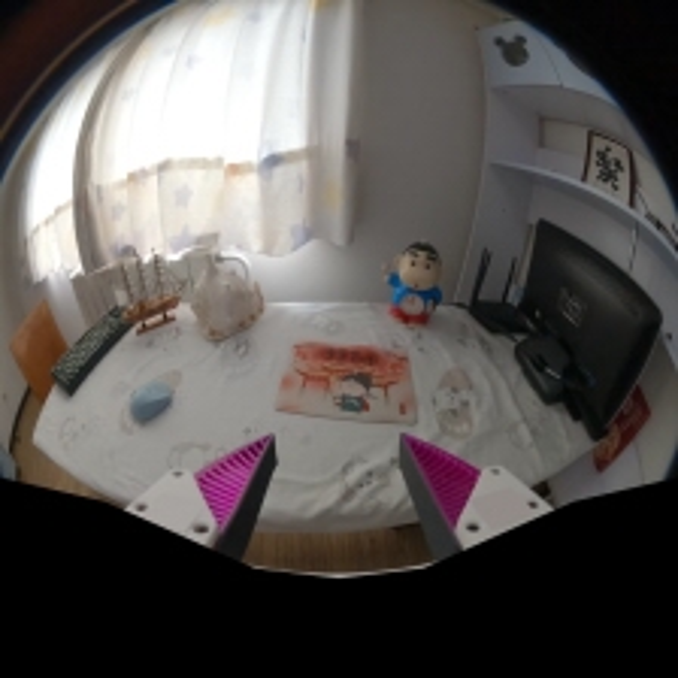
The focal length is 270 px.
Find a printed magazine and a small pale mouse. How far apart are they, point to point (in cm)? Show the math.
Printed magazine: at (343, 376), depth ≈ 53.7 cm
Small pale mouse: at (152, 398), depth ≈ 38.7 cm
Offset across the image ≈ 35.3 cm
Depth offset = 53.7 − 38.7 = 15.0 cm
Straight-line distance = √(offset across the image² + depth offset²) = √(35.3² + 15.0²) = 38.4 cm
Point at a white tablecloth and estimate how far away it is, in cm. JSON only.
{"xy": [304, 431], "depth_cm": 42.6}
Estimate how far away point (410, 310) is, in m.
0.680
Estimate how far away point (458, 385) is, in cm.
53.5
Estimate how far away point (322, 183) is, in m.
0.730
